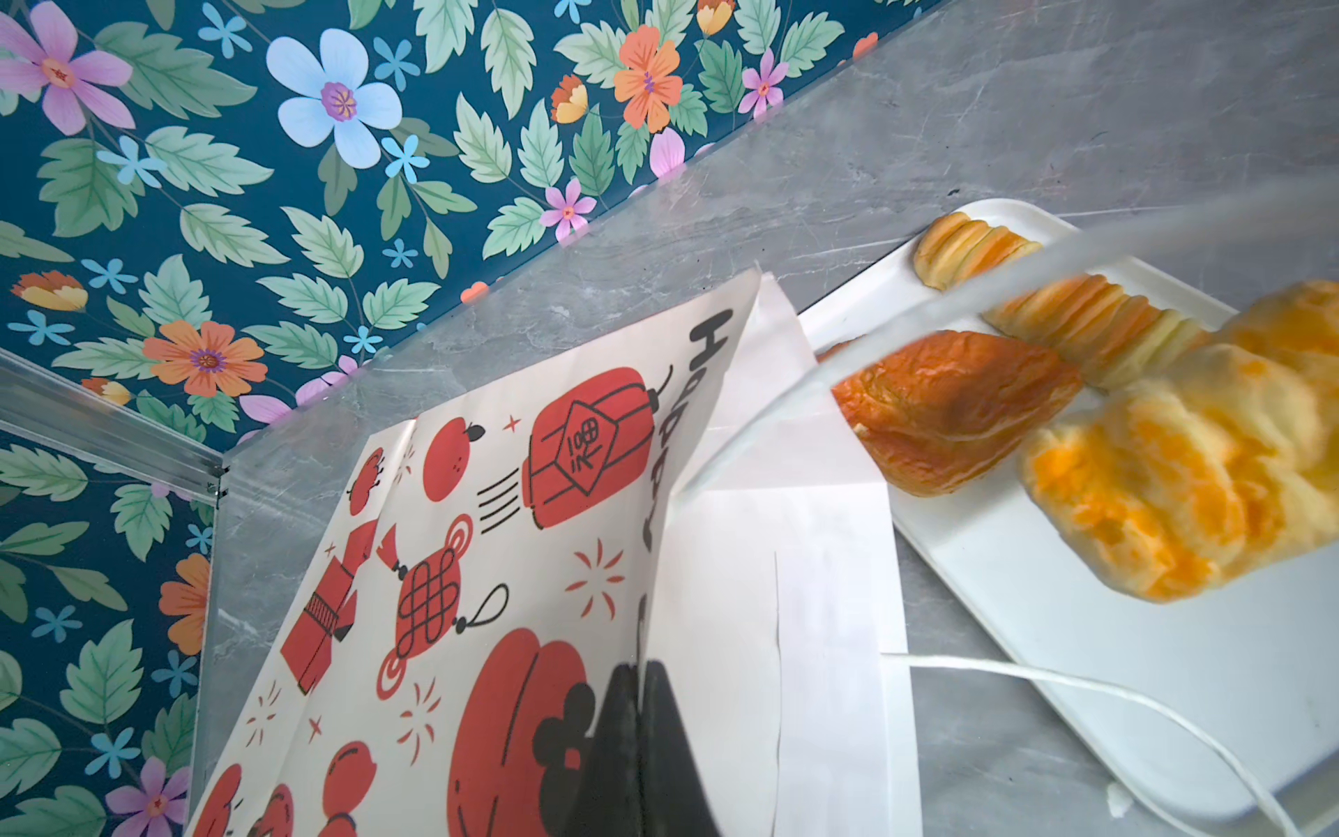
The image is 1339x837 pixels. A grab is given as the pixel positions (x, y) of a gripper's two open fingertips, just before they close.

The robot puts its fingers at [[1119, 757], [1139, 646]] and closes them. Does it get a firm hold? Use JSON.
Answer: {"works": true}

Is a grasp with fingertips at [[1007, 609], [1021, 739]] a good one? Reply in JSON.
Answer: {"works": true}

